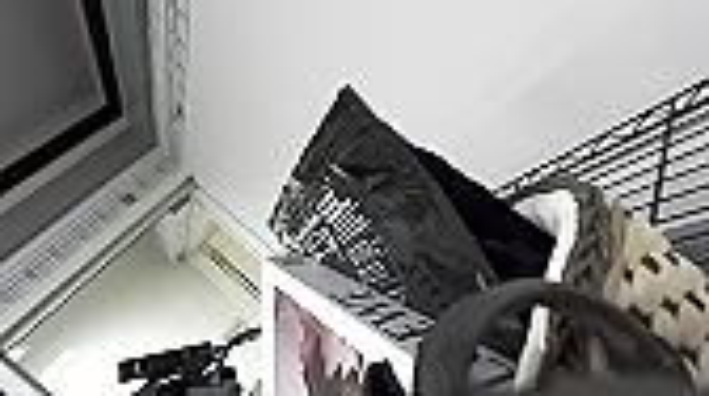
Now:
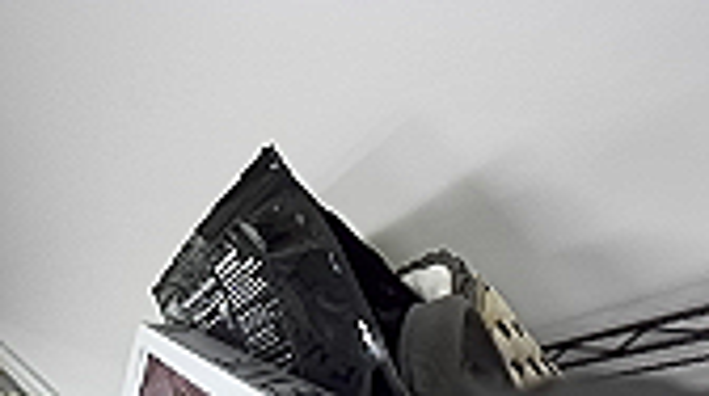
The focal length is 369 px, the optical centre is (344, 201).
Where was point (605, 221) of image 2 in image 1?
out of view
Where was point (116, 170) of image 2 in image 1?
[326, 28]
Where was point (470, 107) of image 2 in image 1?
out of view
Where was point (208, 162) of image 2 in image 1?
out of view
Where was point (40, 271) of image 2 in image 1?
[262, 142]
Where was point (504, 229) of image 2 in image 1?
out of view
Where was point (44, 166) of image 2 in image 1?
[267, 45]
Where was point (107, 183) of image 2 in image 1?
[319, 42]
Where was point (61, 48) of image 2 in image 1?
out of view
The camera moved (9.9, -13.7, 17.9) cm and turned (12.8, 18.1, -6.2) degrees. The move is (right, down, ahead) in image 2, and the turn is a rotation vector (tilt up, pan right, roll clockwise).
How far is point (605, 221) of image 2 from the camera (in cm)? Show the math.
In image 1: out of view, so can't triangulate
Depth ~ 28.9 cm
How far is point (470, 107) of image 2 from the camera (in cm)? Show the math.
In image 1: out of view, so can't triangulate
Depth ~ 29.6 cm
